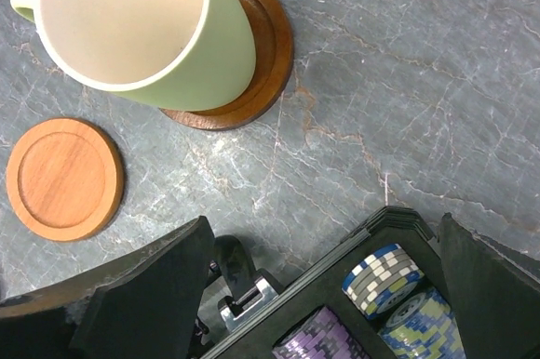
Query: How far ahead, along the approach direction, is the pale green cup from the gripper fingers? Measure in inches. No need to be exact.
Result: The approach depth from the fingertips to the pale green cup is about 5in.
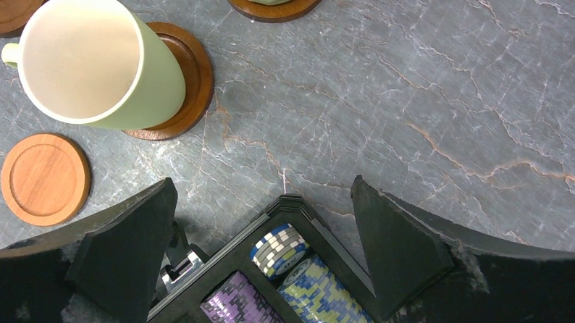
Query: How far ahead, along the approach direction, is the pale green cup at [100, 73] from the gripper fingers? Measure in inches. No need to be exact.
Result: The approach depth from the fingertips to the pale green cup at [100, 73] is about 5in.
